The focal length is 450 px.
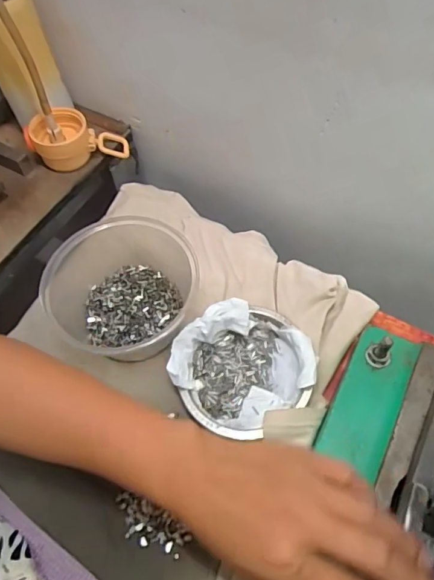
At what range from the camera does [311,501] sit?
0.831 feet

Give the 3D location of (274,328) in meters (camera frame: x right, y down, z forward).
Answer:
(0.057, 0.037, 0.450)

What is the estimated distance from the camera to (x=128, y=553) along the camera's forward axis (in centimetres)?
37.0

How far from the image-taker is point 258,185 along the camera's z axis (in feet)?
1.730

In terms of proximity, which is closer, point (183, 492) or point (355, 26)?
point (183, 492)

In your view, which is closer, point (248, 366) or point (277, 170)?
point (248, 366)

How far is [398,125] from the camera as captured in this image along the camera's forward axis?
377mm

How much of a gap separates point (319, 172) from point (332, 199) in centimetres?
4.1

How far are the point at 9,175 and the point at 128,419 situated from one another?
0.368 meters

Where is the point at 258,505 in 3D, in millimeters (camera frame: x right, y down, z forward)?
(23, 118, 258)

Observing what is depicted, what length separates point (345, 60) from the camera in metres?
0.355

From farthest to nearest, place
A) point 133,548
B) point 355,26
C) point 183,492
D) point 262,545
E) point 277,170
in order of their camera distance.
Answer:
point 277,170
point 133,548
point 355,26
point 183,492
point 262,545

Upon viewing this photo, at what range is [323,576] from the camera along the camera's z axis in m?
0.242

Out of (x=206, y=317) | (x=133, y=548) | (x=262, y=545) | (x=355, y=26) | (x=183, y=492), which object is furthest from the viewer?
(x=206, y=317)

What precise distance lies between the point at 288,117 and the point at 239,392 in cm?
27.3

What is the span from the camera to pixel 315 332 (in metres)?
0.453

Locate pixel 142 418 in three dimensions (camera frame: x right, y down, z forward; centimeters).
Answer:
(-4.9, 8.4, 30.3)

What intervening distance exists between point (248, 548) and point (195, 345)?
8.12 inches

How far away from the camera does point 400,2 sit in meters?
0.300

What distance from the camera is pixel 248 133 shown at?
1.549 feet

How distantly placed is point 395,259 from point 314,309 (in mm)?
135

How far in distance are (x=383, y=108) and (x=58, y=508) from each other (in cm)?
43.1

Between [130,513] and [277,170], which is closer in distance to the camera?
[130,513]
